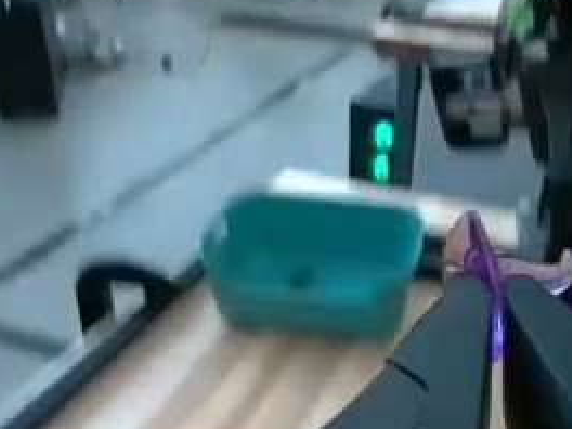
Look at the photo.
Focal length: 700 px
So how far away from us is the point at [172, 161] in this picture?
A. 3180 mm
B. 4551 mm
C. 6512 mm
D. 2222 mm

A

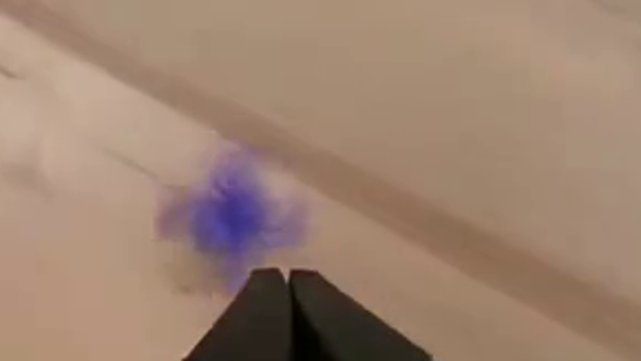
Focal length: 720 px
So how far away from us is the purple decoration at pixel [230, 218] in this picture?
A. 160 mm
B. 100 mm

A

